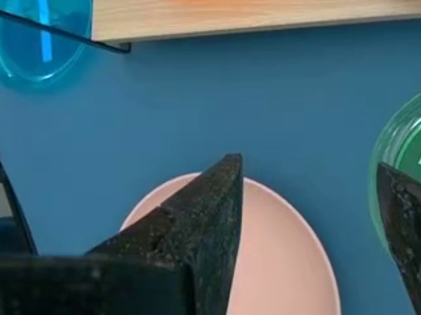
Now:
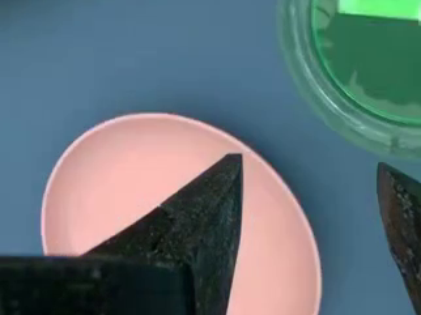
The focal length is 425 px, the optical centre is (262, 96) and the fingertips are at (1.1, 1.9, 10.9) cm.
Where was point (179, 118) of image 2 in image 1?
[258, 184]
